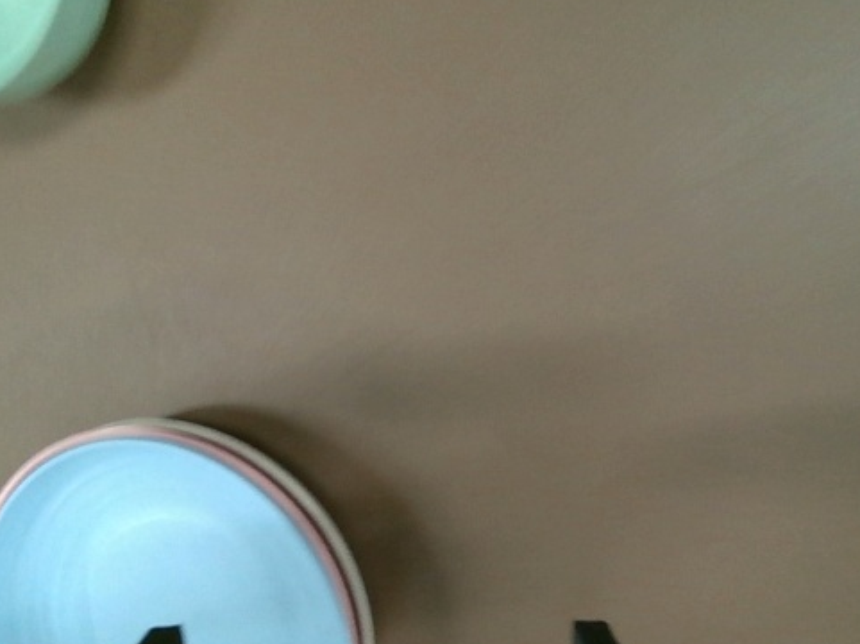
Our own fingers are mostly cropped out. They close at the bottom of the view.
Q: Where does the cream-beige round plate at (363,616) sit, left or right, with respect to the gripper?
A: left
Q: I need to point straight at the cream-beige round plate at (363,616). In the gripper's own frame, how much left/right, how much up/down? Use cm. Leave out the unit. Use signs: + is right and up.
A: -1.5, -5.5
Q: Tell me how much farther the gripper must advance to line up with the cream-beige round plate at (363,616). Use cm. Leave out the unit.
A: 13.1
